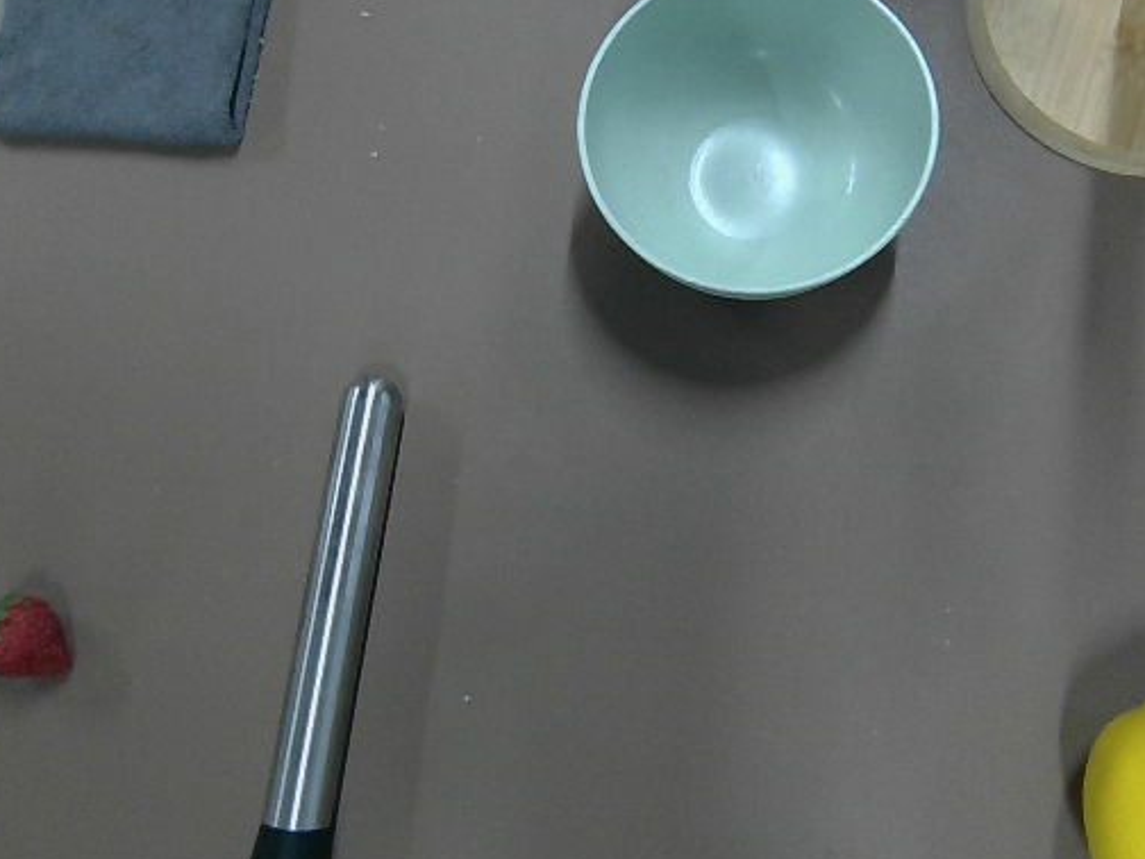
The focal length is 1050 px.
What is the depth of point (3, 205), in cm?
46.6
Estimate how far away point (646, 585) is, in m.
0.415
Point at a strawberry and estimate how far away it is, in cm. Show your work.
Pixel: (19, 639)
Endpoints: (18, 596), (18, 676)
Size in the image = 676 - 596 = 80 px
Physical size ~ 3.0 cm
Distance = focal length * physical size / size in the image = 1050 * 3.0 / 80 = 39.4 cm
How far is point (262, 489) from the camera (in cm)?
43.3
